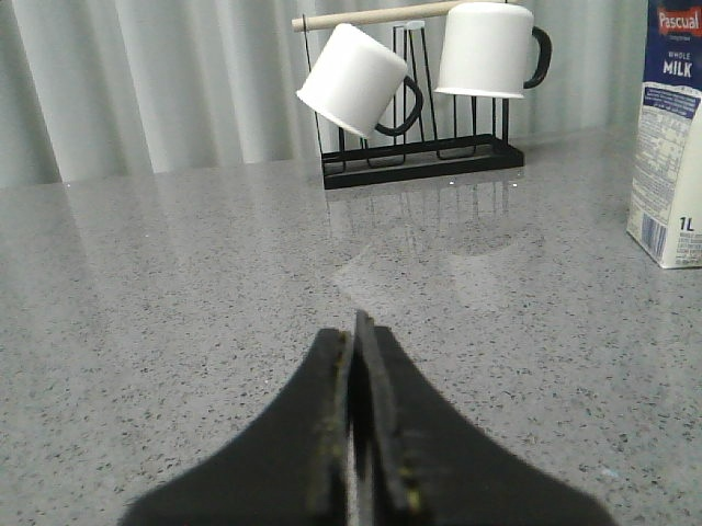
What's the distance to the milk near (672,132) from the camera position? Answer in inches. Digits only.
13.2
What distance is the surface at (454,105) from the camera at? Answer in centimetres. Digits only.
70.9
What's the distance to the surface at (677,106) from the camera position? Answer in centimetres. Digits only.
33.0
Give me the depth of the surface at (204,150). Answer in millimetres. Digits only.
785
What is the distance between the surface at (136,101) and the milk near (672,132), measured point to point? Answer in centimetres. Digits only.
65.3
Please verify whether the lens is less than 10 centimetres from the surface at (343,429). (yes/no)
yes
